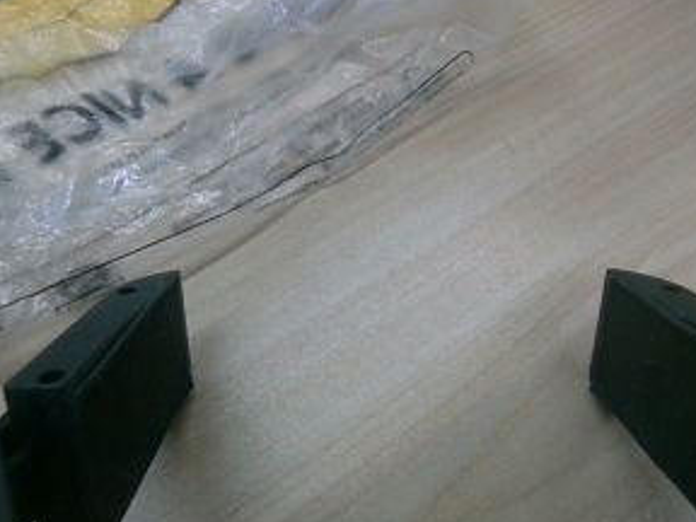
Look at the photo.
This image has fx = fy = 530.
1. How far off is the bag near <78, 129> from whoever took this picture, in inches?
5.3 in
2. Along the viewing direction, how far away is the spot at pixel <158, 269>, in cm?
11.5 cm
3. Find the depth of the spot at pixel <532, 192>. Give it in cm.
12.6 cm
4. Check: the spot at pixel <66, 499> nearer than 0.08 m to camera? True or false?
True
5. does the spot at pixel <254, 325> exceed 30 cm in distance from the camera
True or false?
False
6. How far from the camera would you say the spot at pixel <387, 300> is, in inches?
4.4 in
